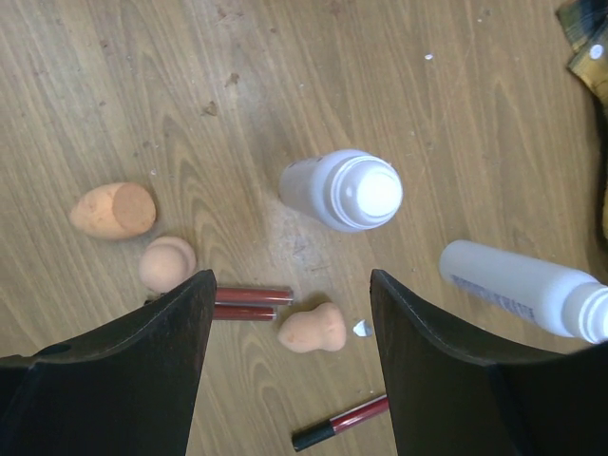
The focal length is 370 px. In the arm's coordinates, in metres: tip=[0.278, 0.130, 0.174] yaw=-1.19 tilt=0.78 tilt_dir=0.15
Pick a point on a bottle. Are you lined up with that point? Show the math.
Bottle: at (560, 298)
Where the gripper would land, going straight down: (256, 231)
Gap right in the picture: about 0.168 m
Gap up in the picture: about -0.032 m
Picture right, in the arm's axes = (cos(yaw), sin(yaw)) = (cos(-1.19), sin(-1.19)) = (0.372, -0.928)
Picture up, in the arm's axes = (-sin(yaw), cos(yaw)) = (0.928, 0.372)
Move = gap right * picture right + gap up * picture up = 0.168 * (0.372, -0.928) + (-0.032) * (0.928, 0.372) = (0.033, -0.168) m
Target = tip + move = (0.278, 0.130) + (0.033, -0.168) = (0.311, -0.038) m
Distance to move = sqrt(0.033^2 + (-0.168)^2) = 0.171 m
Lined up (within 0.02 m)? 0.171 >= 0.02, so no
